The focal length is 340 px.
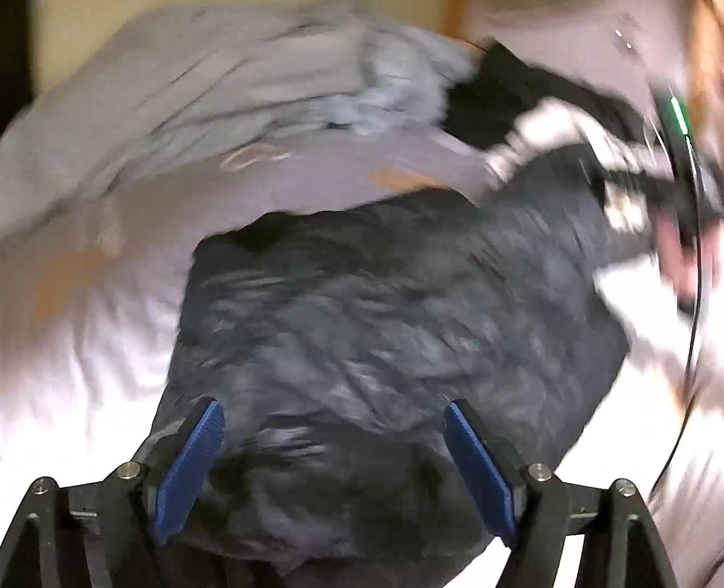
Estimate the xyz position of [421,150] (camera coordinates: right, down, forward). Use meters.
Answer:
(0.138, -0.322, 0.706)

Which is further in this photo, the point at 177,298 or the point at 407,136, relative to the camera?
the point at 407,136

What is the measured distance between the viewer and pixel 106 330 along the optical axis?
0.277 m

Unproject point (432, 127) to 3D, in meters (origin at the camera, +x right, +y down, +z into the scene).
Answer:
(0.212, -0.483, 0.885)

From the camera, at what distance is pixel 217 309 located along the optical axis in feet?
0.801

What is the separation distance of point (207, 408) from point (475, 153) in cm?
82.9

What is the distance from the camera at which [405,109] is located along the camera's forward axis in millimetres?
867

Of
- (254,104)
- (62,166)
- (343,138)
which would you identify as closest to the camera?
(62,166)

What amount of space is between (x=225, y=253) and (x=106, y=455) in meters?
0.218

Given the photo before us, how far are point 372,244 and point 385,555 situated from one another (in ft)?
0.923

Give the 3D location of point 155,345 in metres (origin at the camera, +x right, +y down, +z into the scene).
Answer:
(-0.193, 0.047, 0.271)

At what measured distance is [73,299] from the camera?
303 mm

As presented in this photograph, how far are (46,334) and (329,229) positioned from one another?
35.8 centimetres

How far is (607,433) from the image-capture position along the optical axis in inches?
9.32

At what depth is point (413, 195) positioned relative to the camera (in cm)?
41.0

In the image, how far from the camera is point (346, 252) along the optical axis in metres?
0.333

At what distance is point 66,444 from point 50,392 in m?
0.069

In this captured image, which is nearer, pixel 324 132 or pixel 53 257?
pixel 53 257

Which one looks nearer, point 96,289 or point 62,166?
point 96,289

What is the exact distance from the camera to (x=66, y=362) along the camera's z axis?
0.781 feet

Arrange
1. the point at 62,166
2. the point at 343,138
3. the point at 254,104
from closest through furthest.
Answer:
1. the point at 62,166
2. the point at 254,104
3. the point at 343,138

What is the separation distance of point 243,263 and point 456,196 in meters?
0.290

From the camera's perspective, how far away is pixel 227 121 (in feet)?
1.962
